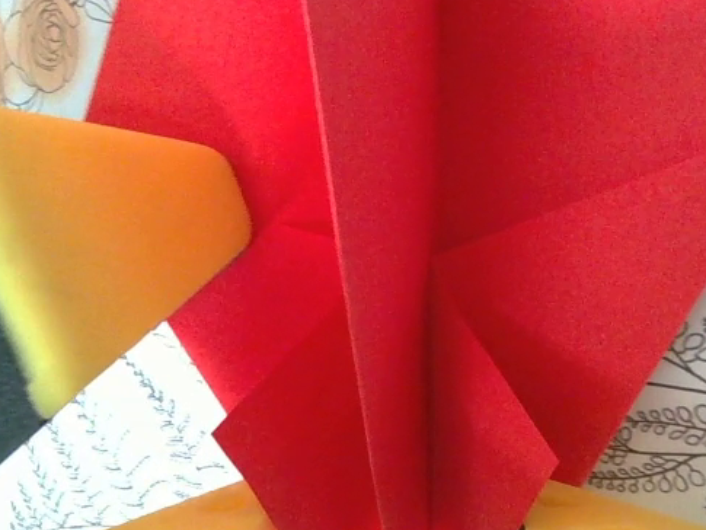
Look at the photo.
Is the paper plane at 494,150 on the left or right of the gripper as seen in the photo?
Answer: right
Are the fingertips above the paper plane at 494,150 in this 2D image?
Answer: no
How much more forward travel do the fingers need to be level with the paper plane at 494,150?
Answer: 0.015 m
